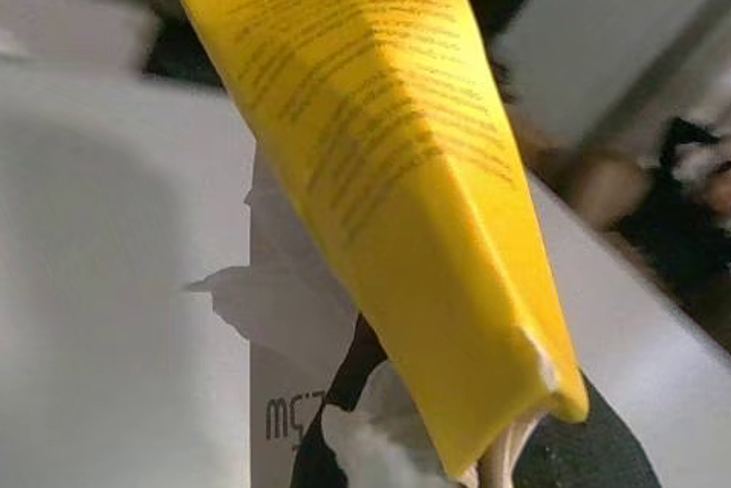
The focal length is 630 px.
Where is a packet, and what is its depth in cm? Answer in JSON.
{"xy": [358, 146], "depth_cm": 6.7}
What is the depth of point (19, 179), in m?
0.33
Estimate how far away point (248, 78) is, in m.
0.08
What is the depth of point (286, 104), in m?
0.07
